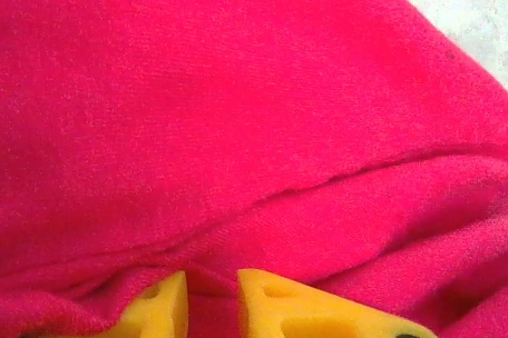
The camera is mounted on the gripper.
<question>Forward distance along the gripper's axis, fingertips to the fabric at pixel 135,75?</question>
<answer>0.9 cm.</answer>
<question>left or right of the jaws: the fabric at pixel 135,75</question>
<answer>Left, no doubt.</answer>
